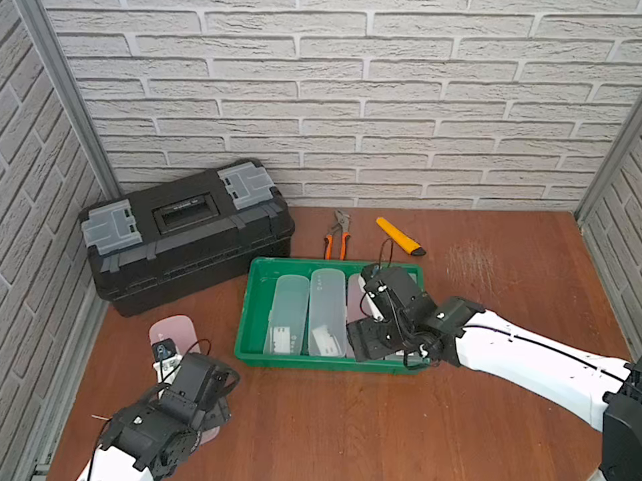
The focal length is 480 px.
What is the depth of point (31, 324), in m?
0.899
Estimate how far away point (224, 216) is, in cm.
97.7
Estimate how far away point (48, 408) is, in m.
0.957
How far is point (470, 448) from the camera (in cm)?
87.3
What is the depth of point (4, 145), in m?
0.817
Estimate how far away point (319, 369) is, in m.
0.961
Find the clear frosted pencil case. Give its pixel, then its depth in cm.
(284, 335), 98.4 cm
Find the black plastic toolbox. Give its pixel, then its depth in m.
(141, 246), 0.928 m
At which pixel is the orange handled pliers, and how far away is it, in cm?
(344, 219), 120.5 cm
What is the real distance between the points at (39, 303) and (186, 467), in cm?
42.0
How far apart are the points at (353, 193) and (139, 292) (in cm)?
56.9
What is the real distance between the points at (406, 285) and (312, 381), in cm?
37.0
